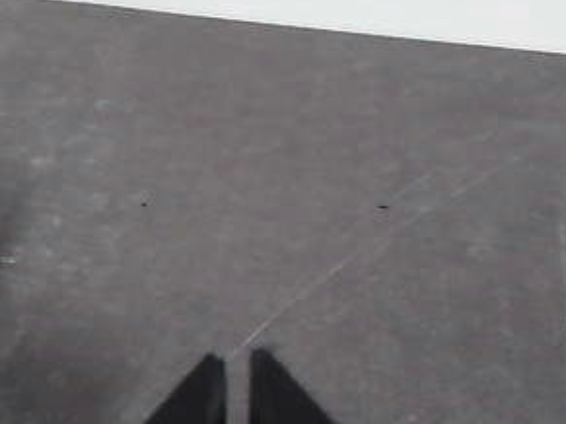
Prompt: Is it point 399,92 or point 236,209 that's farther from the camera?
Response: point 399,92

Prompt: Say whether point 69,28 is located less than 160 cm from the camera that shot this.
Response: yes

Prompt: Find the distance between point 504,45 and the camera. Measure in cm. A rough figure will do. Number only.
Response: 74

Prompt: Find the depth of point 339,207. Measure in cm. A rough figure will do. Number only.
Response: 47

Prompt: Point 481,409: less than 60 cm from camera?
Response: yes

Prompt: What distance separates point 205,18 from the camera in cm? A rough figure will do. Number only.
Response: 72

